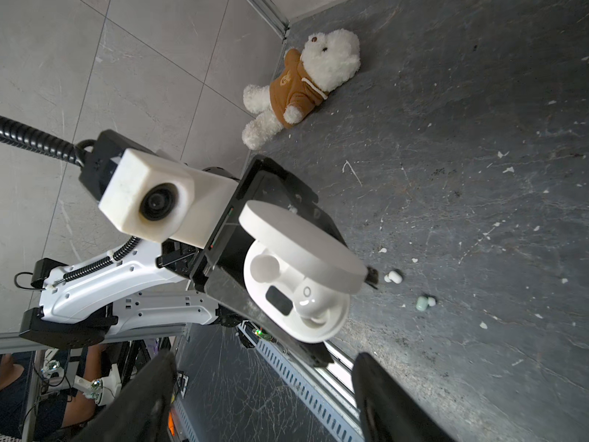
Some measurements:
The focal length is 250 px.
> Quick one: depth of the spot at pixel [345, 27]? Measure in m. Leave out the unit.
0.62
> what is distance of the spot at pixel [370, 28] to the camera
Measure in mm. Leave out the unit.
576
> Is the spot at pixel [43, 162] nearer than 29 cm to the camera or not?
no
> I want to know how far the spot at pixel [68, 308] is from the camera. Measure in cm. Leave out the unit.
29
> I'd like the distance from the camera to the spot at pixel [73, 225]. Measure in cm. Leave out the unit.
55
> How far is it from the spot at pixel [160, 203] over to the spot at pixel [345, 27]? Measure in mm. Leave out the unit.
696
